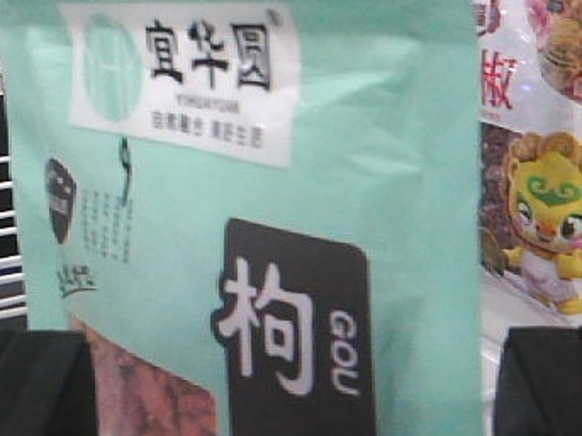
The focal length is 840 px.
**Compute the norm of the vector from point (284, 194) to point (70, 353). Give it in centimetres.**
4.0 centimetres

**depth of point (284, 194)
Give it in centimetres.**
12.8 centimetres

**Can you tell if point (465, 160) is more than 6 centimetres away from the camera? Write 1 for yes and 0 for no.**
1

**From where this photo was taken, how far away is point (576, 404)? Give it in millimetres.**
93 millimetres

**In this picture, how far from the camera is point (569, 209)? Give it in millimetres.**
328 millimetres

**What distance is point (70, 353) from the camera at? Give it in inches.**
4.3 inches

